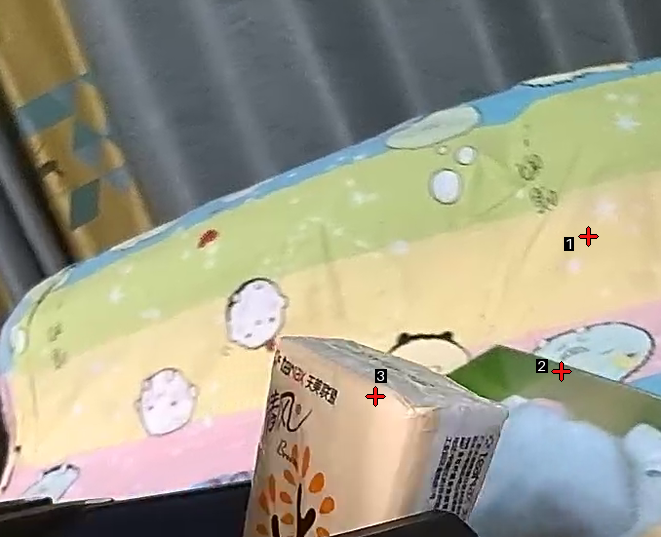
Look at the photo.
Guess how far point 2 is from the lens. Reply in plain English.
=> The estimated depth of point 2 from the camera is 11.4 inches.
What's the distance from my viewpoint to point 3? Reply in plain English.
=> The photo places point 3 at a depth of 3.8 inches.
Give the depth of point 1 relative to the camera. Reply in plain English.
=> In this image, the depth of point 1 is roughly 19.8 inches.
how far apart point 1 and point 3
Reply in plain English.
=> The distance from point 1 to point 3 is 18.3 inches.
